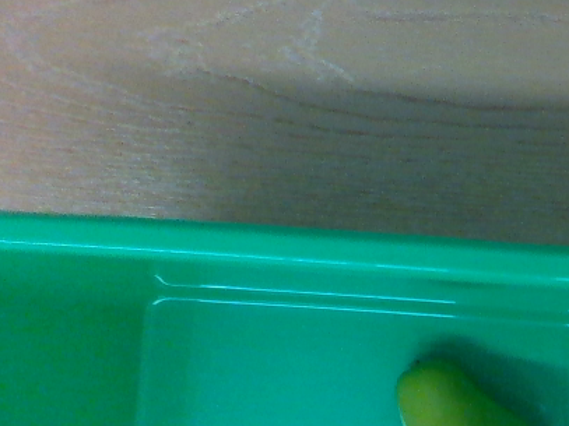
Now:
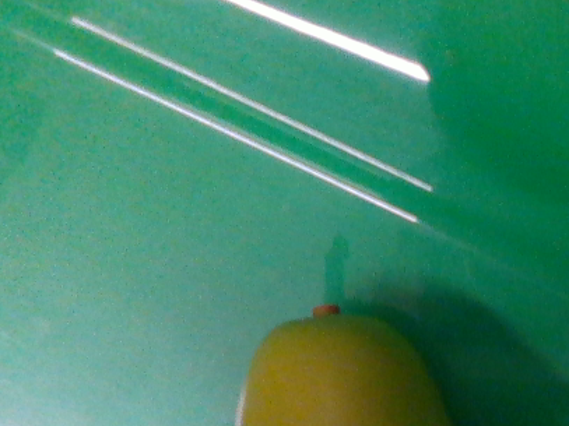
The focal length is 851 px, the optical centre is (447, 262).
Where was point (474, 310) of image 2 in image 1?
[468, 341]
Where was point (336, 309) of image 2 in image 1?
[418, 361]
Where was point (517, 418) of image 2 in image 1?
[502, 376]
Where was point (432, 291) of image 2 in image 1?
[449, 340]
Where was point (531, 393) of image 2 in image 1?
[503, 364]
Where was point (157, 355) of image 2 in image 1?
[353, 407]
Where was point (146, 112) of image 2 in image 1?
[312, 315]
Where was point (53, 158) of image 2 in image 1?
[283, 347]
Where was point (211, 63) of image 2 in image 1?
[330, 286]
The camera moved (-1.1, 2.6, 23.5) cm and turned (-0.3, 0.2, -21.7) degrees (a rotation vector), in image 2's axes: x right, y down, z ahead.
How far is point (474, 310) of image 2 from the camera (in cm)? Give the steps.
Same point in image 1: (468, 341)
Lens distortion: small
Without the rotation = (468, 341) rotated by (0.3, -0.2, 21.7) degrees = (435, 338)
Disparity in x = 435 − 474 = -39 px
Pixels from centre = 435 − 447 = -12 px
Depth = (focal length × move right − pixels from centre × move ahead) / disparity = (851 × (-1.1) − (-12) × 23.5) / (-39) = (-936.1 − (-282)) / (-39) = -654.1 / (-39) = 16.8 cm
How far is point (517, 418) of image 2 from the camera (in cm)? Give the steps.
Same point in image 1: (502, 376)
Lens distortion: small
Without the rotation = (502, 376) rotated by (0.3, -0.2, 21.7) degrees = (454, 383)
Disparity in x = 454 − 517 = -63 px
Pixels from centre = 454 − 447 = 7 px
Depth = (focal length × move right − pixels from centre × move ahead) / disparity = (851 × (-1.1) − 7 × 23.5) / (-63) = (-936.1 − 164.5) / (-63) = -1100.6 / (-63) = 17.5 cm
